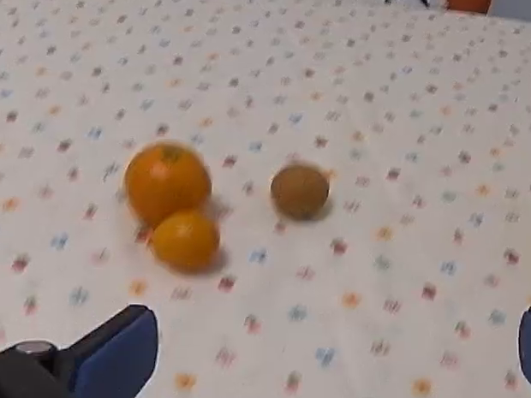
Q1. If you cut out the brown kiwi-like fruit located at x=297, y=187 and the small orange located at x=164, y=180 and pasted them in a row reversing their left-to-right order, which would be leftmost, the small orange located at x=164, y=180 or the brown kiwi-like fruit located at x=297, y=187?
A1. the brown kiwi-like fruit

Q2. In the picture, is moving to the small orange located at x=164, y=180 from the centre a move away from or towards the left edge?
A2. towards

